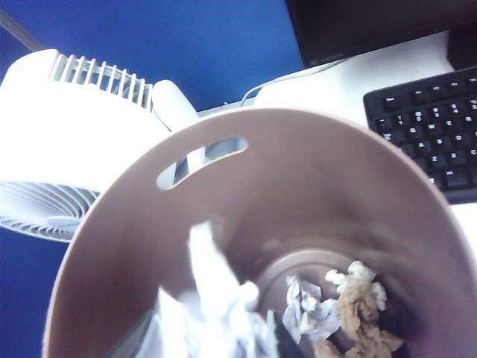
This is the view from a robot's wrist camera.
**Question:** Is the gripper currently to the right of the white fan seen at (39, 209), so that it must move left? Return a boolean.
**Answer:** True

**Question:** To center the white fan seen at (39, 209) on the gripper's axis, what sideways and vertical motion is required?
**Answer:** Left: 19.3 cm / down: 10.7 cm.

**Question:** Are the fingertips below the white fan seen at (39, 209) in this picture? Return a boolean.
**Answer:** True.

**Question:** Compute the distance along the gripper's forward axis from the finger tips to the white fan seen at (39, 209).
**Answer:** 21.0 cm.

